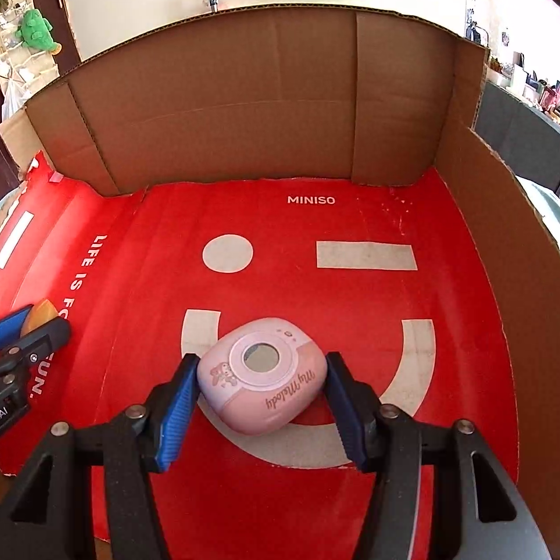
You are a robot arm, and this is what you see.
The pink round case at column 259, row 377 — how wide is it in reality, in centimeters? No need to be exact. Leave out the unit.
5

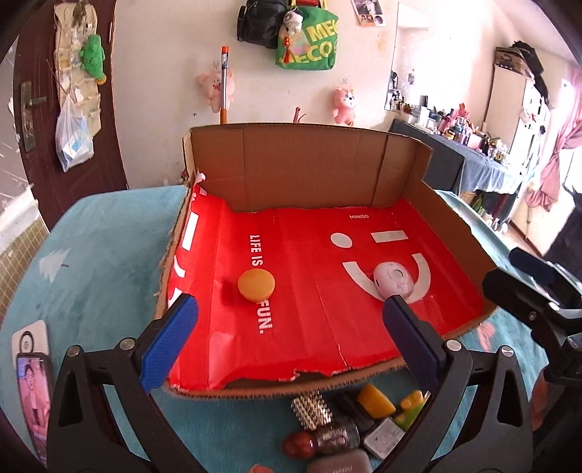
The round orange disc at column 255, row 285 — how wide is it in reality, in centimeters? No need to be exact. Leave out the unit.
4

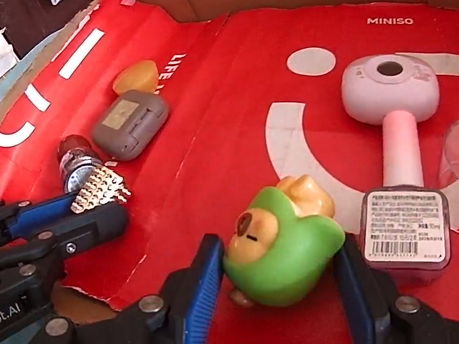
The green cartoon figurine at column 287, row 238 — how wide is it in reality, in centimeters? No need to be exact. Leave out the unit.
3

